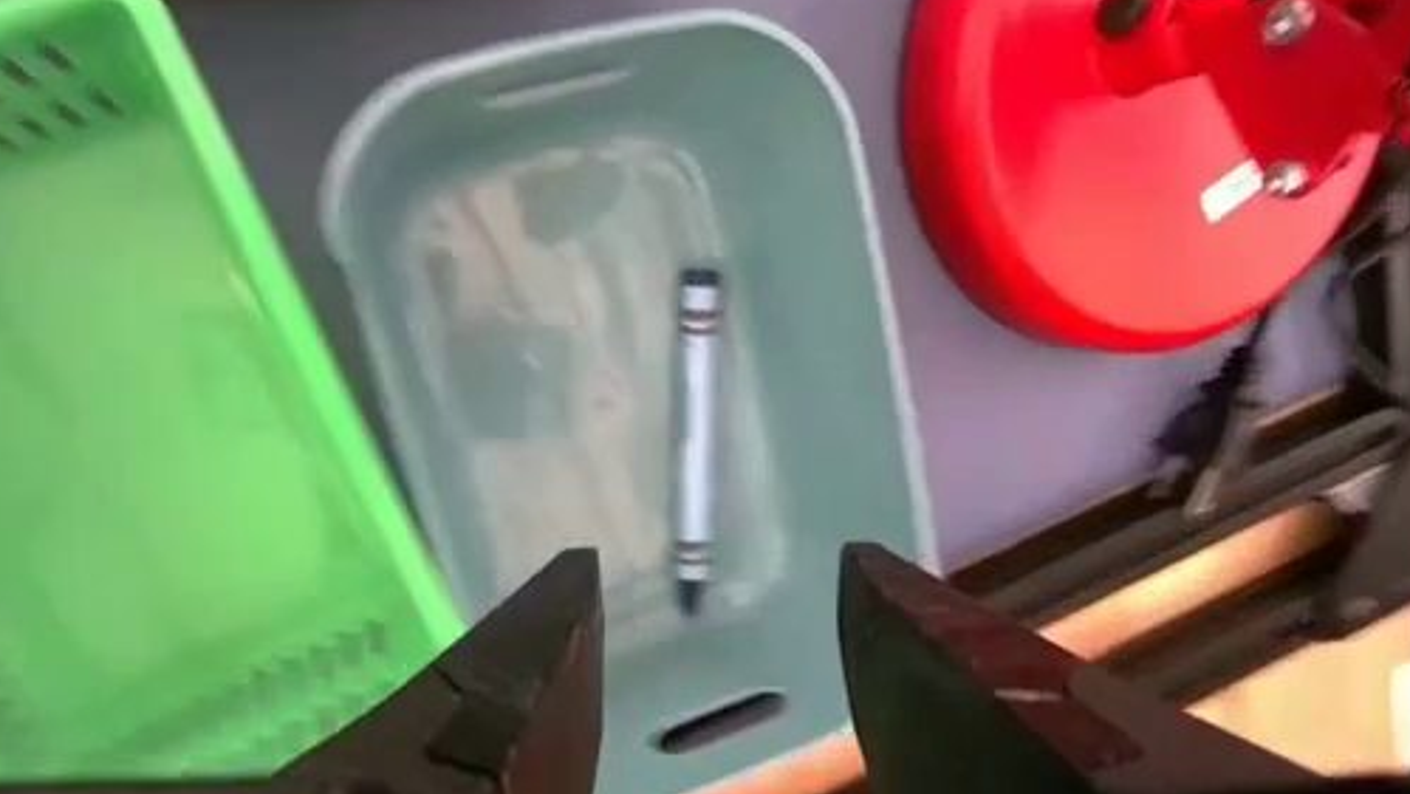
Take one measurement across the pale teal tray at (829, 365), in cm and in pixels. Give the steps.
Actual size ≈ 15.8 cm
Edge pixels: (544, 38), (783, 765)
Size in the image = √((783 − 544)² + (765 − 38)²) = 765 px
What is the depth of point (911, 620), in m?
0.084
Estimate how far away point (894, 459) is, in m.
0.202
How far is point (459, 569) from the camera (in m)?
0.223
